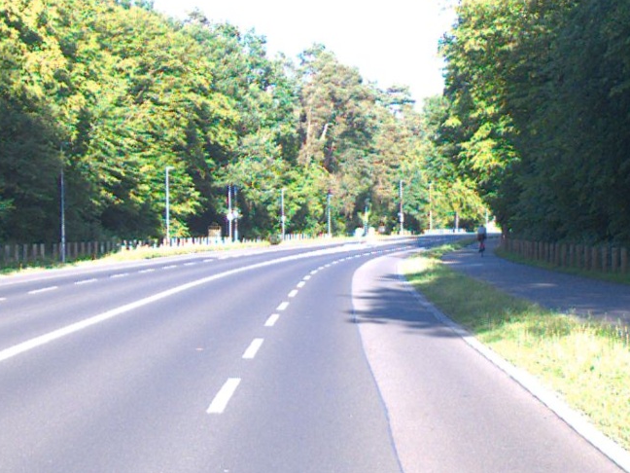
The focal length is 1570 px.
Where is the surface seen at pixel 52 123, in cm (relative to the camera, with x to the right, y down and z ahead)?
(-1176, -482, 7051)

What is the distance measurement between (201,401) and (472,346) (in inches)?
283

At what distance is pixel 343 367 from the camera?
17.0 metres

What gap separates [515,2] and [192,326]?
30872mm

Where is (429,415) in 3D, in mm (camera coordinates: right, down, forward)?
(941, 1402, 12912)

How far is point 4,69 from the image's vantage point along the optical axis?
6809 centimetres

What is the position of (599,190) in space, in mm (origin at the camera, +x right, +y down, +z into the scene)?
(8937, -1389, 49119)

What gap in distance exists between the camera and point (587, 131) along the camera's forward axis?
4591 centimetres

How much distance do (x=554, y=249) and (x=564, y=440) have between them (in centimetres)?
4768

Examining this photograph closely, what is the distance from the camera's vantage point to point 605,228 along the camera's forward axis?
186 ft

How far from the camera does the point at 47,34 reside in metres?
72.8

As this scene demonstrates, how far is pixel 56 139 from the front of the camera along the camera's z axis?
248 feet

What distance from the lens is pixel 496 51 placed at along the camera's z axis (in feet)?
196

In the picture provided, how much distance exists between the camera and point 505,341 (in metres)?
21.1

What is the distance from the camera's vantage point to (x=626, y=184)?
159 ft

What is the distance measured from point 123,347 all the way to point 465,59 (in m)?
37.7
